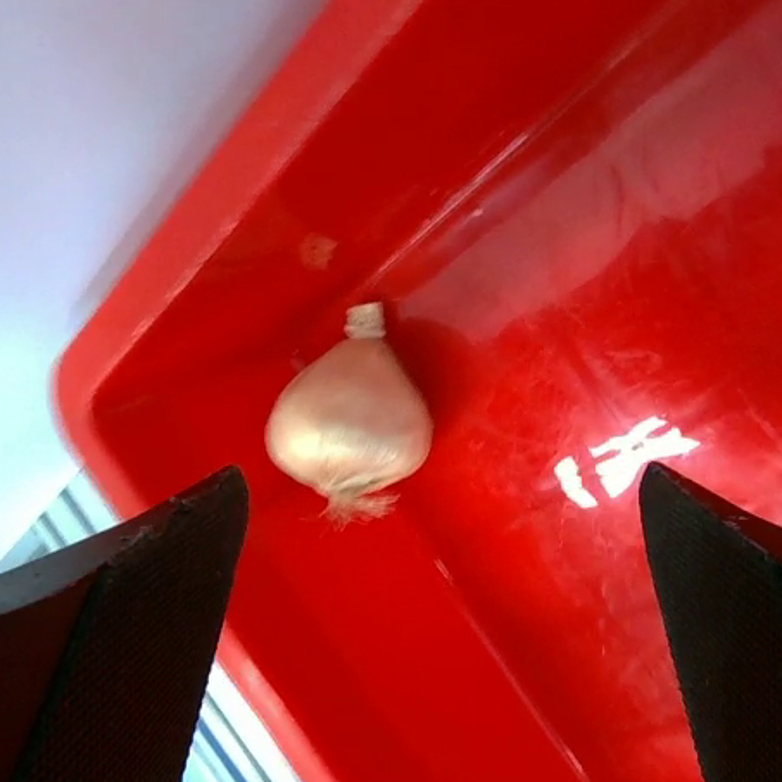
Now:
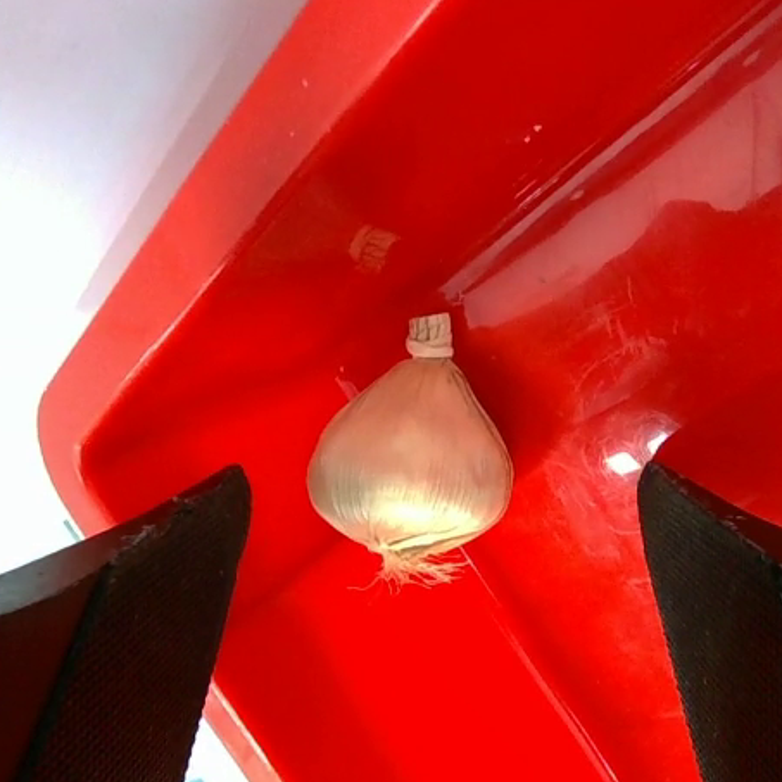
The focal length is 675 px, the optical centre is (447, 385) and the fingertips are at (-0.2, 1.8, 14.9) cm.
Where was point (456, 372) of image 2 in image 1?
[386, 349]
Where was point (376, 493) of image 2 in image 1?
[323, 447]
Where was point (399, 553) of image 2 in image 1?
[340, 493]
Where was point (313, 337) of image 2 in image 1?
[268, 322]
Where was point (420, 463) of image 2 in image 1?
[357, 420]
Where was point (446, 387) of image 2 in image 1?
[378, 361]
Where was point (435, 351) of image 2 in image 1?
[370, 332]
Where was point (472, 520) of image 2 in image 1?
[399, 466]
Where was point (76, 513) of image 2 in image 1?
[84, 461]
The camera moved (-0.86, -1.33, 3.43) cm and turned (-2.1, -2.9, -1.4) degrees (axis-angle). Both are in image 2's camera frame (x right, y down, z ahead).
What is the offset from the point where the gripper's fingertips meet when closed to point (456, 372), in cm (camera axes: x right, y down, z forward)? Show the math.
Same point in image 1: (386, 349)
Lens distortion: small
Corrected for the turn = (386, 349) rotated by (2.1, 2.9, 1.4) degrees = (421, 323)
Shift in y = 323 - 372 = -49 px
Pixels from centre = 323 - 385 = -62 px
Depth = (focal length * move down - pixels from centre * move ahead) / shift = (675 * (-1.33) - (-62) * 3.43) / (-49) = (-897.75 - (-212.66)) / (-49) = -685.09 / (-49) = 14.0 cm
Right of the camera = (x - centre x) * depth / focal length = (456 - 447) * 14.0 / 675 = 0.2 cm
Down from the camera = (y - centre y) * depth / focal length = (372 - 385) * 14.0 / 675 = -0.3 cm
Offset = (right, down, depth) - fingertips = (0.2, -0.3, 14.0) - (-0.2, 1.8, 14.9) = (0.4, -2.1, -0.9) cm
If I closed now, would that point be between the fingertips? no
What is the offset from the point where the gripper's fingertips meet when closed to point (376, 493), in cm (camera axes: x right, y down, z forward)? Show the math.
Same point in image 1: (323, 447)
Lens distortion: small
Corrected for the turn = (323, 447) rotated by (2.1, 2.9, 1.4) degrees = (357, 419)
Shift in y = 419 - 493 = -74 px
Pixels from centre = 419 - 385 = 34 px
Depth = (focal length * move down - pixels from centre * move ahead) / shift = (675 * (-1.33) - 34 * 3.43) / (-74) = (-897.75 - 116.62) / (-74) = -1014.37 / (-74) = 13.7 cm
Right of the camera = (x - centre x) * depth / focal length = (376 - 447) * 13.7 / 675 = -1.4 cm
Down from the camera = (y - centre y) * depth / focal length = (493 - 385) * 13.7 / 675 = 2.2 cm
Offset = (right, down, depth) - fingertips = (-1.4, 2.2, 13.7) - (-0.2, 1.8, 14.9) = (-1.2, 0.4, -1.2) cm
If I closed now, would that point be between the fingertips? yes
